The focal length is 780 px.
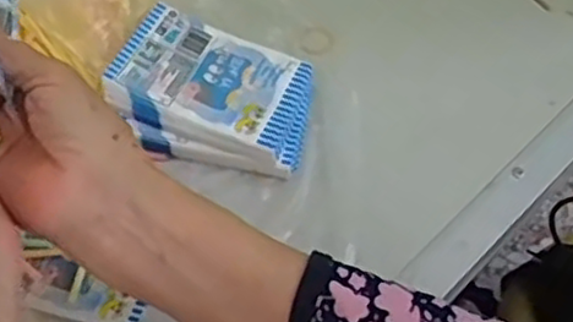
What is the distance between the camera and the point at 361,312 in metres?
0.342

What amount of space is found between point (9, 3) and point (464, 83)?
0.273 meters

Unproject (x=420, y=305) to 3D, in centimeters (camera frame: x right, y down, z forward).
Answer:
(5.9, 6.3, 35.2)

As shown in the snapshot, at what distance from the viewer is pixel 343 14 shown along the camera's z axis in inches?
19.90

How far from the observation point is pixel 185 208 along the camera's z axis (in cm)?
35.1

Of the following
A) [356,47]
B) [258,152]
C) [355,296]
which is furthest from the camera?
[356,47]

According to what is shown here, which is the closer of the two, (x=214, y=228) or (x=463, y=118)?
(x=214, y=228)

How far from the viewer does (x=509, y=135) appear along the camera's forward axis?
47.6 cm

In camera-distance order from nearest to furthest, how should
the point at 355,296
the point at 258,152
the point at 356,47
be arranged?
the point at 355,296 < the point at 258,152 < the point at 356,47

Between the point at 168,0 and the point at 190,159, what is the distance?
0.119 metres

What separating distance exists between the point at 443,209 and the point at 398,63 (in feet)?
0.335

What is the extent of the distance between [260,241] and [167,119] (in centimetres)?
12.3

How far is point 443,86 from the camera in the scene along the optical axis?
0.488m

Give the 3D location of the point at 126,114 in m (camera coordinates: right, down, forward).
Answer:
(-0.091, -0.027, 0.450)

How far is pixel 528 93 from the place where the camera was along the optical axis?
1.606 feet

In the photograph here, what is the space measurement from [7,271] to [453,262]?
233 mm

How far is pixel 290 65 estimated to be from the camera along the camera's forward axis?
1.527 ft

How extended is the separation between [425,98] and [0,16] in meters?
0.250

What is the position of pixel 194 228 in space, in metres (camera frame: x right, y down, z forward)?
(-0.040, 0.029, 0.347)

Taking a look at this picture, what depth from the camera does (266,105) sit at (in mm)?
454

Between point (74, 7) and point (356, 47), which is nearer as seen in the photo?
point (74, 7)

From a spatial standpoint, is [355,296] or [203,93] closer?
[355,296]

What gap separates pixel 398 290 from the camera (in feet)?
1.160
